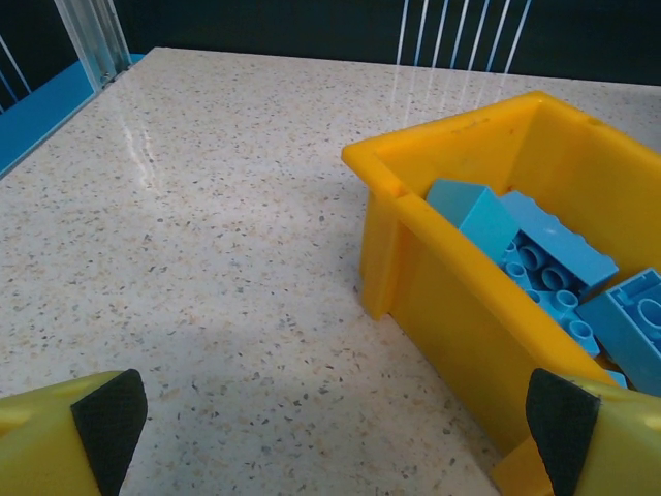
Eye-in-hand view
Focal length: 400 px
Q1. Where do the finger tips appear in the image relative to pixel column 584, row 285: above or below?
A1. In the image, the finger tips are below pixel column 584, row 285.

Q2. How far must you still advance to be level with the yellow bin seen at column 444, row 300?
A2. 5.8 cm in the pointing direction.

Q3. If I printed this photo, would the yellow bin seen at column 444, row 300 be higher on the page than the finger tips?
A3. Yes.

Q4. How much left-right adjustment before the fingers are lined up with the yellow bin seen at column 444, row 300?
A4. Should be 4.0 cm to the right.

